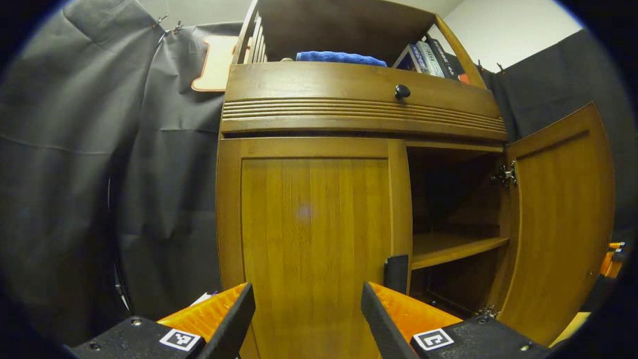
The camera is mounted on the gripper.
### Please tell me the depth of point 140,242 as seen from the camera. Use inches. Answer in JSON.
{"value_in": 17.5}

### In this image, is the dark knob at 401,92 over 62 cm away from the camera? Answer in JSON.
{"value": false}

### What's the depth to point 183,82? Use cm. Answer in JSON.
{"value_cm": 61.7}

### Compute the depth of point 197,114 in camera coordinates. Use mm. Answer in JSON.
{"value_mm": 618}

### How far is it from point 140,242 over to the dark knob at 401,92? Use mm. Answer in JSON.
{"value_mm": 718}

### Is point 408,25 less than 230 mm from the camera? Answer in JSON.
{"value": false}

